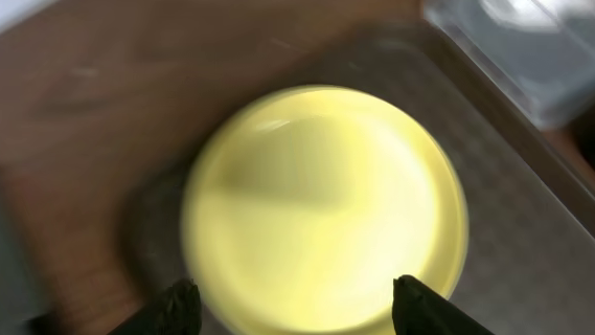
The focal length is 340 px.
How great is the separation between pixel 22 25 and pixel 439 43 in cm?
37.7

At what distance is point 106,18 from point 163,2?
5.5 cm

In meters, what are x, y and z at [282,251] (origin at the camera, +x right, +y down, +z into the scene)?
(-0.011, 0.061, 0.244)

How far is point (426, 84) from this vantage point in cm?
27.5

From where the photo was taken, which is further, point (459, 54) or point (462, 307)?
point (459, 54)

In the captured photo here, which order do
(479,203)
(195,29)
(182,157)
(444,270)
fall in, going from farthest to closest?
(195,29)
(182,157)
(479,203)
(444,270)

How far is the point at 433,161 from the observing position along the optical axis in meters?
0.245

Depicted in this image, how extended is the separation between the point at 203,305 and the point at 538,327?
23.2 cm

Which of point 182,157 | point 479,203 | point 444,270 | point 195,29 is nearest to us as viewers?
point 444,270

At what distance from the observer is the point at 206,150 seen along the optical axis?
270 mm

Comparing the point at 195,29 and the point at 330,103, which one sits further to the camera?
the point at 195,29

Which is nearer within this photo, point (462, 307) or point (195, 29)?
point (462, 307)

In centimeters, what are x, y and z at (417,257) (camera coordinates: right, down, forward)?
(8.4, 6.3, 23.8)

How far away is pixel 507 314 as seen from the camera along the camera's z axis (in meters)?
0.230

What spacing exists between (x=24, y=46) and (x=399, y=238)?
37.0 cm

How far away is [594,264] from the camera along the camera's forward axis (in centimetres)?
23.5

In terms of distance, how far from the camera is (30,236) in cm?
26.4

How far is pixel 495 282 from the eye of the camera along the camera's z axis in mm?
236

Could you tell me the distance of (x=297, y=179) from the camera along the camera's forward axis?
25.6 centimetres

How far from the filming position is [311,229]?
0.248 m

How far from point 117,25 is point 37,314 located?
24.7 centimetres

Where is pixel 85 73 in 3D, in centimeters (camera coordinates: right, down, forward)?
(-18.9, -8.3, 29.8)

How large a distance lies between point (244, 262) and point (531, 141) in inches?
9.06
